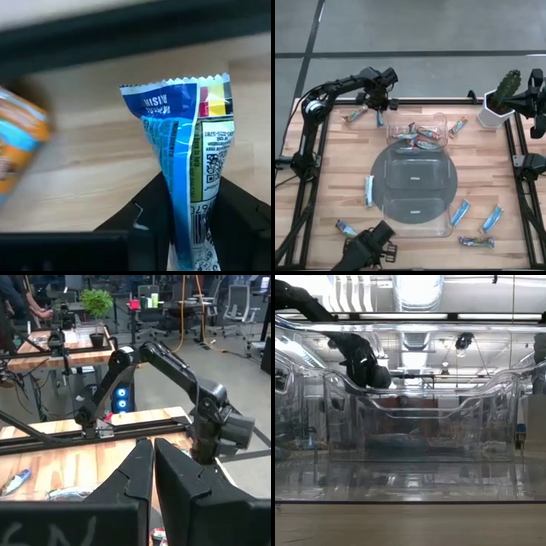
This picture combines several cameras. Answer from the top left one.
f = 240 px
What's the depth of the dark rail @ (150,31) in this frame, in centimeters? 12.0 centimeters.
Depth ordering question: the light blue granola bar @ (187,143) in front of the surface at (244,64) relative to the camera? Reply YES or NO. YES.
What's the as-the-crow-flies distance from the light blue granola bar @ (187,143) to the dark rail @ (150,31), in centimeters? 7.3 centimeters.
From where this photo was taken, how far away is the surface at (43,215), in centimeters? 16.3 centimeters.
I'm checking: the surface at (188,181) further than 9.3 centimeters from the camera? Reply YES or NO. NO.
